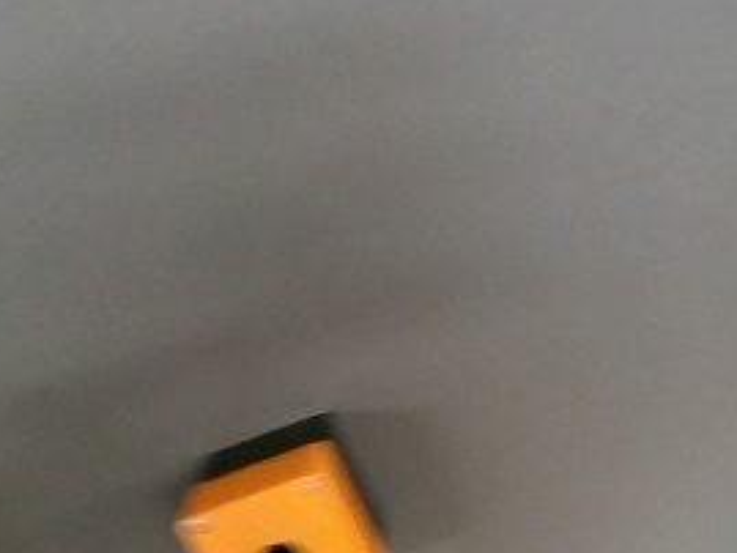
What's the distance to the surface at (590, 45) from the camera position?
486 millimeters
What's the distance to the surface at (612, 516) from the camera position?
575 millimeters
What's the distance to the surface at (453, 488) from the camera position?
574 millimeters
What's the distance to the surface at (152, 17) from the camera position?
495 millimeters
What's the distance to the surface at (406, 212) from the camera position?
521 millimeters
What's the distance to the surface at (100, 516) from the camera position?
592 millimeters
